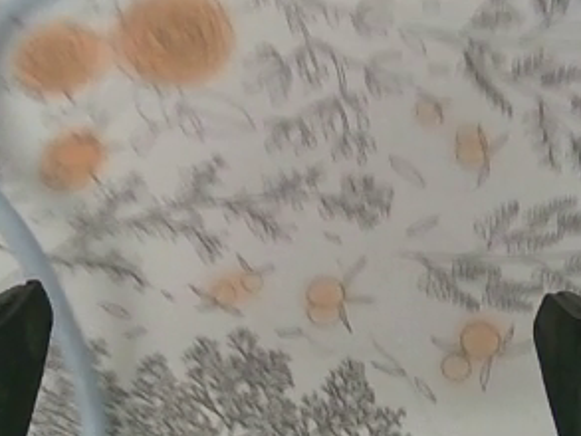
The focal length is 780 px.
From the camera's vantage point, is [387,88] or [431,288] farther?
[387,88]

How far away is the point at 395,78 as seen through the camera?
0.856ft

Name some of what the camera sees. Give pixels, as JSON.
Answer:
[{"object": "grey-blue cable", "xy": [92, 415]}]

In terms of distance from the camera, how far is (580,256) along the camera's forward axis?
239mm

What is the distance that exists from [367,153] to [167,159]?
6.5cm

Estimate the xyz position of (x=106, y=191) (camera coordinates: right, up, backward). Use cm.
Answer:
(-5.9, 0.9, -24.9)

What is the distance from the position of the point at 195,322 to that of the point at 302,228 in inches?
1.71

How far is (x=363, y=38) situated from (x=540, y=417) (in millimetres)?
135

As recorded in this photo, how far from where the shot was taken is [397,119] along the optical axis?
0.256 meters

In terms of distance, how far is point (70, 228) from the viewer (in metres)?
0.245

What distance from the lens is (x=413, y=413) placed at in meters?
0.225

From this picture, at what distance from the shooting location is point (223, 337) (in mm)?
233

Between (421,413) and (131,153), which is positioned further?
(131,153)

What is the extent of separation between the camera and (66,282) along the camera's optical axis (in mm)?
240

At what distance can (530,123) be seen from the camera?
0.835 feet

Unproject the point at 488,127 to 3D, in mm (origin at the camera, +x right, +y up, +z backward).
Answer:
(65, 30, -254)

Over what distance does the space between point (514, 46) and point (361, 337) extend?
0.114 meters

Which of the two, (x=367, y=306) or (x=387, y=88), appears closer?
(x=367, y=306)
